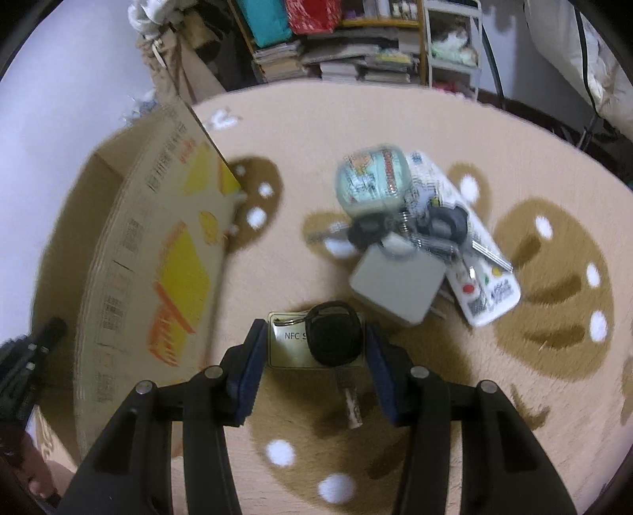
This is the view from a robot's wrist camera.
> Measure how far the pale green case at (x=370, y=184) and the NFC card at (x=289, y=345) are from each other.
11.5 cm
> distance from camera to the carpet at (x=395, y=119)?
22.2 cm
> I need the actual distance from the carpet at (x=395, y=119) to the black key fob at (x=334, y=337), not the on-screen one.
23.6 cm
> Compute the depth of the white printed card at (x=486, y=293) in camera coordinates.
12.1 cm
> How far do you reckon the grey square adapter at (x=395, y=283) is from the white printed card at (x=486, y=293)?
6.0 cm
